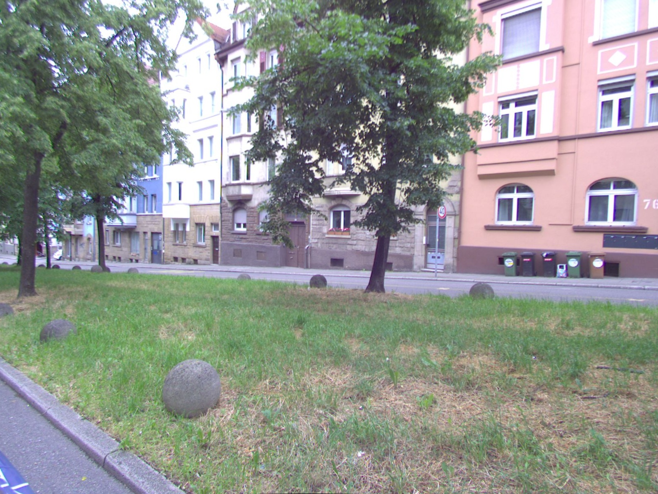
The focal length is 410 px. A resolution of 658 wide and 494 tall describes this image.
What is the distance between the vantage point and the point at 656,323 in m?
5.51

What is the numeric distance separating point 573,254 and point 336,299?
10.7 m

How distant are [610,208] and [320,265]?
13.6 metres

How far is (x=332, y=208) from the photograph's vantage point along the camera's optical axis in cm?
2315

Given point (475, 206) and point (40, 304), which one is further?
point (475, 206)

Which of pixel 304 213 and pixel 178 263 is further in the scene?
pixel 178 263

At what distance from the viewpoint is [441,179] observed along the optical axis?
774 centimetres

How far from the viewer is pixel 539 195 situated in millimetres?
16227

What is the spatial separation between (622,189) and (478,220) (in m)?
4.99

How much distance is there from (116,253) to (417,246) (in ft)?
112

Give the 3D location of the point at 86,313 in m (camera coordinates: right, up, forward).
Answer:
(-4.51, -1.20, 7.46)

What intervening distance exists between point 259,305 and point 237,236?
21.6 m

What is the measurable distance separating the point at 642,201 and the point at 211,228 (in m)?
25.5

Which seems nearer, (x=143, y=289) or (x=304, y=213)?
(x=304, y=213)

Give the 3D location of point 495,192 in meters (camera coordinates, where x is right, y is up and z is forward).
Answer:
(6.90, 2.21, 17.35)

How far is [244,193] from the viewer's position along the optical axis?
27398 millimetres

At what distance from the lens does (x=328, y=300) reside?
8.30 metres

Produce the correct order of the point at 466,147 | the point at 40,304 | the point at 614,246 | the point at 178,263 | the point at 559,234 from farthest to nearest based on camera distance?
the point at 178,263 → the point at 559,234 → the point at 614,246 → the point at 40,304 → the point at 466,147

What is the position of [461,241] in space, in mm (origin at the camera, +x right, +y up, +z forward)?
(5755, 216, 18216)

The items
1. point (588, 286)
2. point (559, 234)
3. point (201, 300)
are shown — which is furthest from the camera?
point (559, 234)

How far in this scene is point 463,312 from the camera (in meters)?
6.94

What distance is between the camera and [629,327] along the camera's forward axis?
522 cm

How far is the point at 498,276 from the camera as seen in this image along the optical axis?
16490 millimetres
